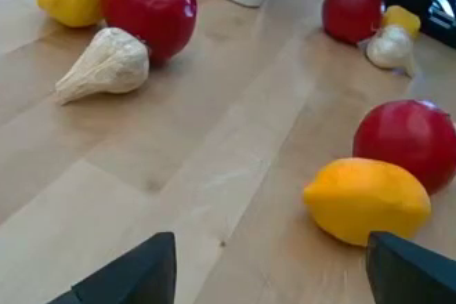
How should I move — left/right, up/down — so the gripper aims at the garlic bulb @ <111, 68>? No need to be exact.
left by 8 cm and up by 3 cm
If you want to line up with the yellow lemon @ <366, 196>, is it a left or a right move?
right
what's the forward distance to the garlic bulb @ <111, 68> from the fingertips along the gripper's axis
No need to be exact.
approximately 19 cm
